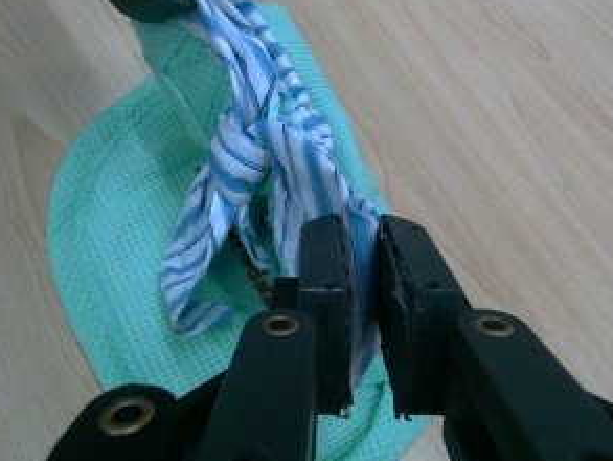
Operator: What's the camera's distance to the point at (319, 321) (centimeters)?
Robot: 7.2 centimeters.
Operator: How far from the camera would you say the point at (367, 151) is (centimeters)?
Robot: 21.6 centimeters.
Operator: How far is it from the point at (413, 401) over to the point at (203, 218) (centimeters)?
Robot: 7.4 centimeters.
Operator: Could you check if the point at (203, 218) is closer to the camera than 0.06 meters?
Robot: No.
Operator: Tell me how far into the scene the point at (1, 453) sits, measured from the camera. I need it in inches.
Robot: 5.5 inches.
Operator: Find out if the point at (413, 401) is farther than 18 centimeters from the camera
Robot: No.
